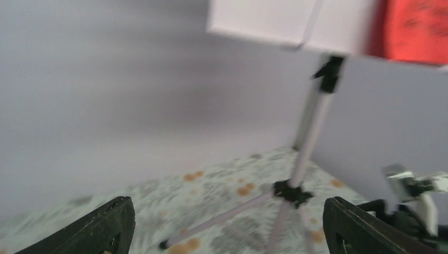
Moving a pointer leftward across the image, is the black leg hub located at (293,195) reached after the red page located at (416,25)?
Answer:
Yes
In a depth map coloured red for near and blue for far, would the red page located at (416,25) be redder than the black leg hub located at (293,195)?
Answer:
Yes
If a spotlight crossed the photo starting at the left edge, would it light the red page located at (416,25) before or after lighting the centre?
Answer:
After
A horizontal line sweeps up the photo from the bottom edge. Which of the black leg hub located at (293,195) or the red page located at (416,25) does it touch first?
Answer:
The black leg hub
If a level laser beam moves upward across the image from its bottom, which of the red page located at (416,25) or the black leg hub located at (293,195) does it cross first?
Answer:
The black leg hub
